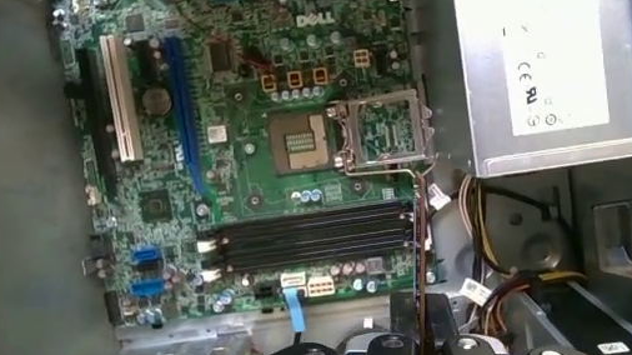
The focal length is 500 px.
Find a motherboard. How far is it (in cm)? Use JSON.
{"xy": [251, 125], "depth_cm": 35.1}
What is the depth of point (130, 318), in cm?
36.1
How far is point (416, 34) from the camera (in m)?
0.353
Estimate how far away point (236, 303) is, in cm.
36.2
